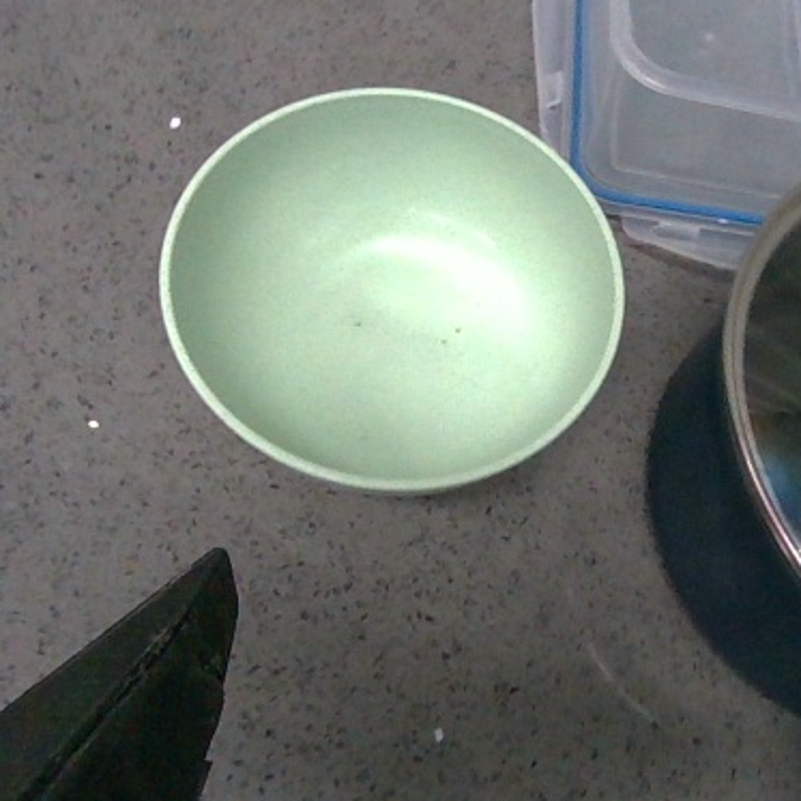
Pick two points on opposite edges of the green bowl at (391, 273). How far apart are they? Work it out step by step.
True size ≈ 13.1 cm
Opposite edges: (162, 292), (621, 292)
Apparent size = 621 − 162 = 459 px
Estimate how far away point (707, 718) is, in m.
0.264
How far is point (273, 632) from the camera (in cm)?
25.4
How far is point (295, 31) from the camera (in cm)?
35.7
